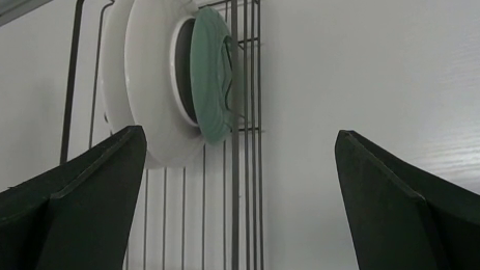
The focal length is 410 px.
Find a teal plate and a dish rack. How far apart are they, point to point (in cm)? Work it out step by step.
Teal plate: at (210, 69), depth ≈ 39.8 cm
Dish rack: at (194, 259), depth ≈ 49.4 cm
Difference in the image plane ≈ 23.0 cm
Depth difference = 49.4 - 39.8 = 9.6 cm
Total distance = √(difference in the image plane² + depth difference²) = √(23.0² + 9.6²) = 24.9 cm
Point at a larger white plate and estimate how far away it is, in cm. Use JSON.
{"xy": [162, 4], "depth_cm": 39.4}
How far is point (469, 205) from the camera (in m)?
0.078
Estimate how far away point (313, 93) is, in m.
0.466
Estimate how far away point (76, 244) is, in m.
0.089
